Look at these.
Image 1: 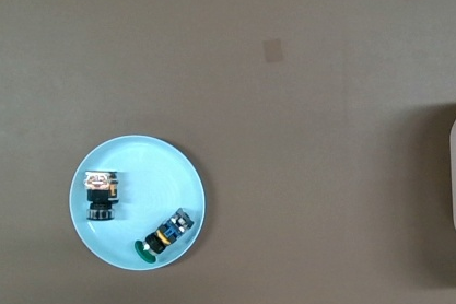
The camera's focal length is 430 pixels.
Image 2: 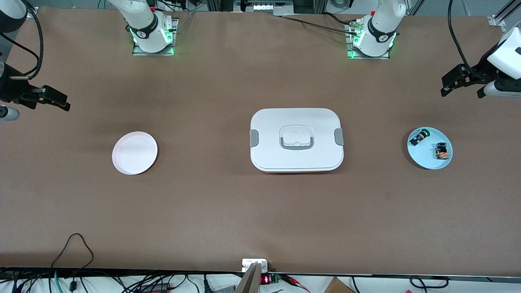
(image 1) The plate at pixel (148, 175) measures 18.5 centimetres across.
